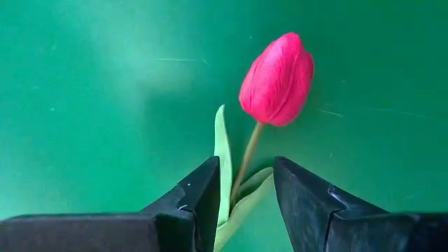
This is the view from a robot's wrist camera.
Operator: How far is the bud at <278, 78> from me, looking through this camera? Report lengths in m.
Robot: Roughly 0.095m.
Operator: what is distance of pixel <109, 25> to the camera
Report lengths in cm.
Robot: 12.4cm, roughly.
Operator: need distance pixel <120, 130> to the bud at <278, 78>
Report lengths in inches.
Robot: Straight line: 3.9in.
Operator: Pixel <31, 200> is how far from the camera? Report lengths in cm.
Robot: 14.9cm from the camera.
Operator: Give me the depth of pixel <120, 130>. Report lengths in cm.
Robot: Close to 13.8cm.
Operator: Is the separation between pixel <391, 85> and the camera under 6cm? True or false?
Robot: false
